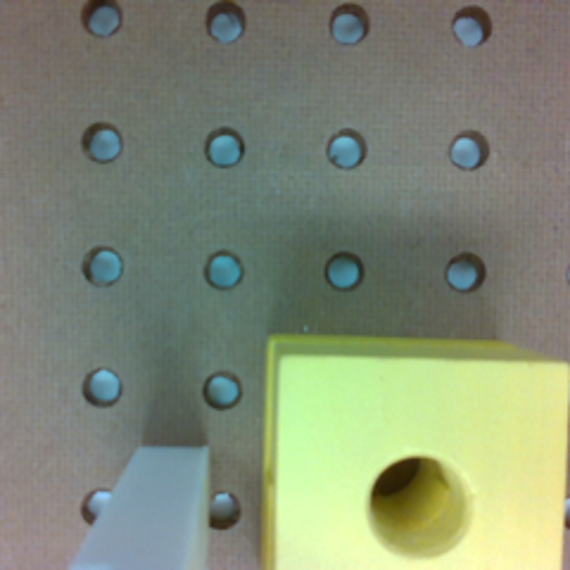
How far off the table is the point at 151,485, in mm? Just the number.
23
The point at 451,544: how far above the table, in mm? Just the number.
30
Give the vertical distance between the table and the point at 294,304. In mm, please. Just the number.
0
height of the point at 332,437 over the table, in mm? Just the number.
30
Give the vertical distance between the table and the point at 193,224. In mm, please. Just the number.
0
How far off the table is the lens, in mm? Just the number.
152
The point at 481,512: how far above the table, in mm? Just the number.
31
